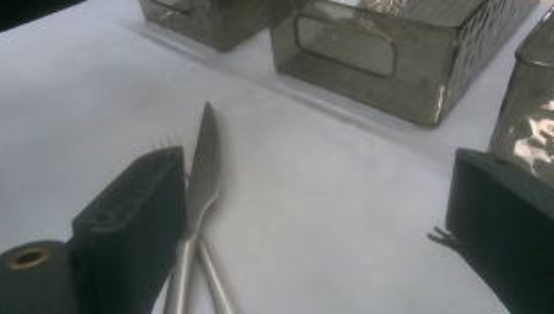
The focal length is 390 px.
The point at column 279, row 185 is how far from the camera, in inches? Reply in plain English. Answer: The picture puts the point at column 279, row 185 at a depth of 9.7 inches.
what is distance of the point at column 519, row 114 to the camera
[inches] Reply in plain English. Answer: From where the picture was taken, the point at column 519, row 114 is about 7.9 inches away.
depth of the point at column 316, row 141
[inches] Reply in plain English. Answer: The range from the camera to the point at column 316, row 141 is 10.7 inches.
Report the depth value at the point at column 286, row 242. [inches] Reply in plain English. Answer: The point at column 286, row 242 lies at roughly 8.6 inches from the camera.
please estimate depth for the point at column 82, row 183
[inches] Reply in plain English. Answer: The point at column 82, row 183 is at a depth of 10.6 inches.
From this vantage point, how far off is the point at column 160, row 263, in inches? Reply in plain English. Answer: From where the picture was taken, the point at column 160, row 263 is about 3.2 inches away.
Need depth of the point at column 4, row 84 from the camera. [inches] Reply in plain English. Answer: From the viewpoint of this photo, the point at column 4, row 84 is 14.8 inches away.
